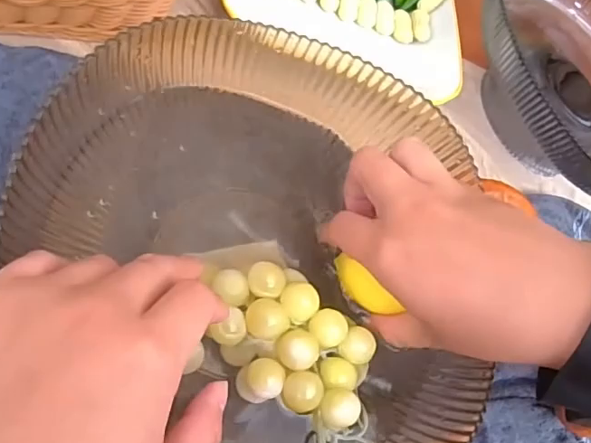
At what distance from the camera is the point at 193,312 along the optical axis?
0.688 ft

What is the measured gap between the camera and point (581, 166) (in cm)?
36.8

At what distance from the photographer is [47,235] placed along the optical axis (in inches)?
10.08

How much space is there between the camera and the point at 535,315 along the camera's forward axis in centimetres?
21.6

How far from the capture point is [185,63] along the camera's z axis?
1.043 feet

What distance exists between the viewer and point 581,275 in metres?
0.213

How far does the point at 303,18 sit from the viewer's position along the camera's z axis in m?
0.416
